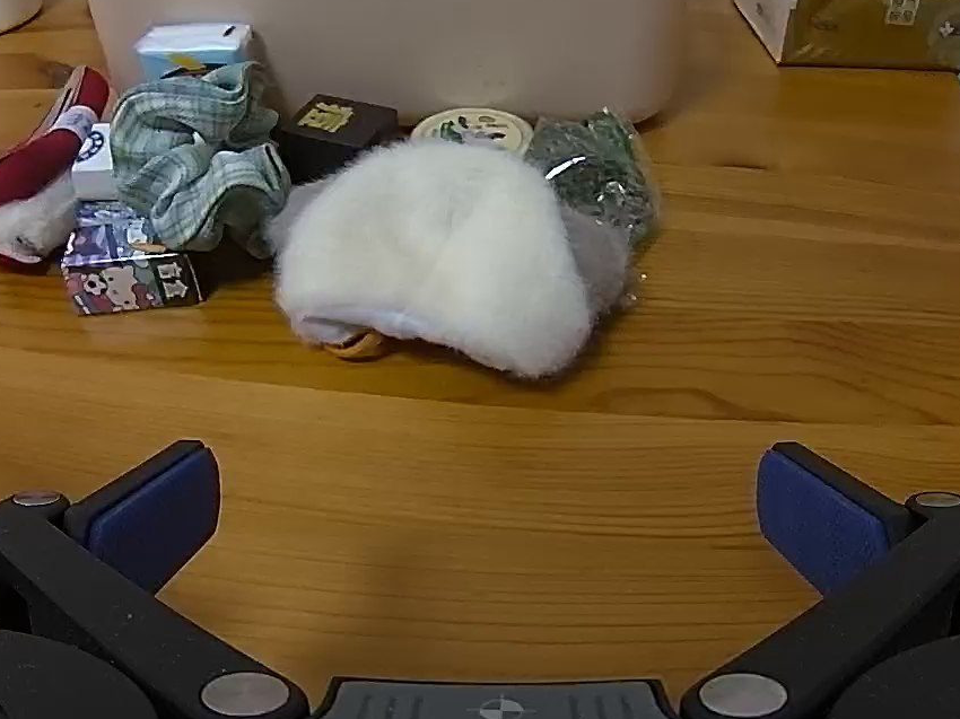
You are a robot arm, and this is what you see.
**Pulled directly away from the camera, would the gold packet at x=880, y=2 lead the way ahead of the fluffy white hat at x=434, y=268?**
Yes.

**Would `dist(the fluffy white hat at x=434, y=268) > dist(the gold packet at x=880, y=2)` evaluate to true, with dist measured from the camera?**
No.

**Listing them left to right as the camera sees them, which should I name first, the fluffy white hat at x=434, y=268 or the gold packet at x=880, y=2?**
The fluffy white hat.

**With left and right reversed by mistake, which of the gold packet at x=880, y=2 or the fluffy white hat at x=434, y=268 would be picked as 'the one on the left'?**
The gold packet.

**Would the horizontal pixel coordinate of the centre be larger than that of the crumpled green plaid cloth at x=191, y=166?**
Yes.

